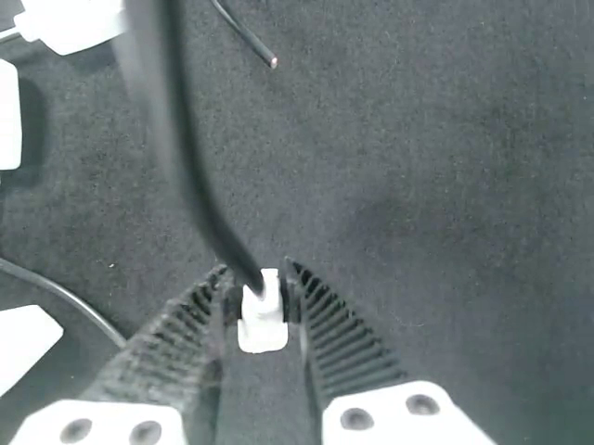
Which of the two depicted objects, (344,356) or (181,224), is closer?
(344,356)

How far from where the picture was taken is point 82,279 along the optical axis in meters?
0.199

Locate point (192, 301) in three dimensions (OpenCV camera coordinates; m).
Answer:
(-0.025, 0.022, 0.107)

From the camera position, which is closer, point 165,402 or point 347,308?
point 165,402

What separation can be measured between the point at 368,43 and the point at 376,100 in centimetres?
2.9

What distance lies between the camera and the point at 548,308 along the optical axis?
0.208 m

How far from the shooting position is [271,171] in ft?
0.675

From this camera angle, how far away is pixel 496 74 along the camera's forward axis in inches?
8.39

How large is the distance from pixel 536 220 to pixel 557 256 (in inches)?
0.81

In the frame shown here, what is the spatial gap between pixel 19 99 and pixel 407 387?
8.38 inches

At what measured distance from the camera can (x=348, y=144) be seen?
0.208 metres

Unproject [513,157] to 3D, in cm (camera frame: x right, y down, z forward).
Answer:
(11.1, -2.9, 21.1)

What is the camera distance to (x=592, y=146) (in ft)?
0.699

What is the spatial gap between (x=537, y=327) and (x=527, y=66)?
0.429 ft

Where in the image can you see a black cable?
(174, 140)

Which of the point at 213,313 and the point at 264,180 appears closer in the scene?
the point at 213,313

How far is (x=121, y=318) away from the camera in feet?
0.653

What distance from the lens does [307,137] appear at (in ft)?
0.680
